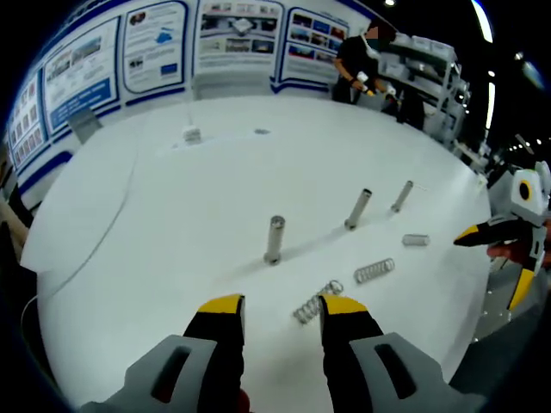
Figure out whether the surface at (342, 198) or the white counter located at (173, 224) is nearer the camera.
The white counter located at (173, 224).

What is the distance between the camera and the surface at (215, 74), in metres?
0.705 metres.

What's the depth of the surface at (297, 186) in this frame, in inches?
10.9 inches.

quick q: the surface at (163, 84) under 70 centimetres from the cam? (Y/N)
N.

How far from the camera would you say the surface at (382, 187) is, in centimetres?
31.4 centimetres.

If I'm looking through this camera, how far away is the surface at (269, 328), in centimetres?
13.2 centimetres.

